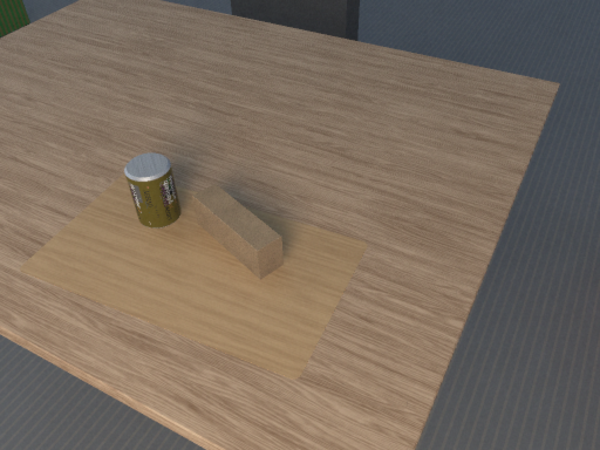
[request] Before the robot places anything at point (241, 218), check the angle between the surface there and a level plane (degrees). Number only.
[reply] 0
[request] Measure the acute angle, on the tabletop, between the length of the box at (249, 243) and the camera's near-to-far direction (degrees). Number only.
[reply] 40
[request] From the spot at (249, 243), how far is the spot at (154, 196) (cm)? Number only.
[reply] 18.9
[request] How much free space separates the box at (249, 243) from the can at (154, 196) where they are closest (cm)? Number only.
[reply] 3.6
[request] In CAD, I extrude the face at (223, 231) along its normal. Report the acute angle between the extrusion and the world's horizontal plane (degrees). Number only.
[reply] 1
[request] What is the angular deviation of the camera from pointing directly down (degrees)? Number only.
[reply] 47
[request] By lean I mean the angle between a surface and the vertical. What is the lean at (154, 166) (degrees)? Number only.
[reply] 90
